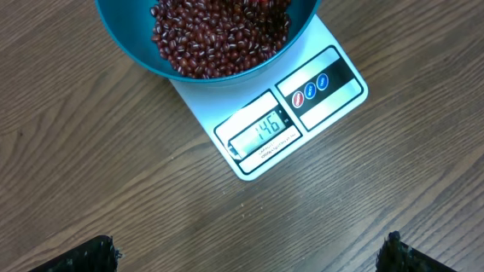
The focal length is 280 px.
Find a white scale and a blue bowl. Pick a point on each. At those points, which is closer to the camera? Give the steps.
White scale: pixel (262, 115), depth ≈ 26.6 cm
Blue bowl: pixel (127, 20), depth ≈ 22.4 cm
Compare the depths: 22.4 < 26.6
Answer: blue bowl
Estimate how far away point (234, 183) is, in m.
0.28
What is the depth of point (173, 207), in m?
0.29
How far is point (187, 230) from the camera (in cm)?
28.4
